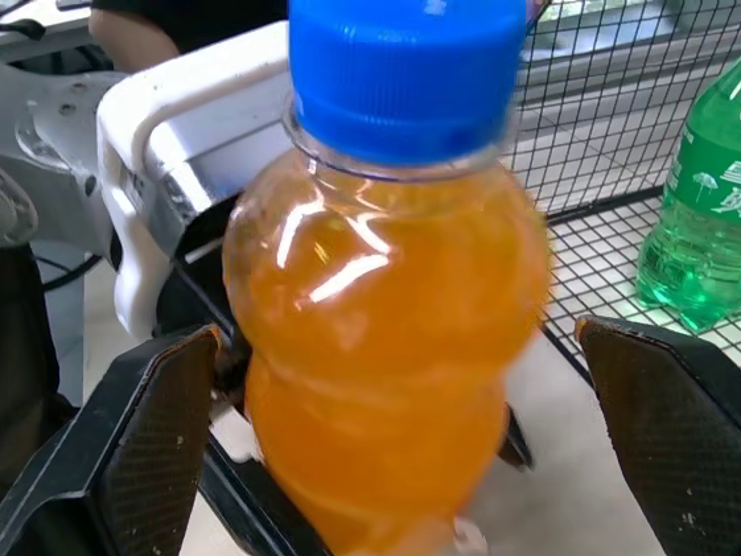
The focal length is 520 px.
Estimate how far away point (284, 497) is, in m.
0.110
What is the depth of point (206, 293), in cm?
12.0
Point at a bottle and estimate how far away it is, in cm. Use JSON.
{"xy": [387, 274], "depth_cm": 7.5}
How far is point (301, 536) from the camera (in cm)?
10.7
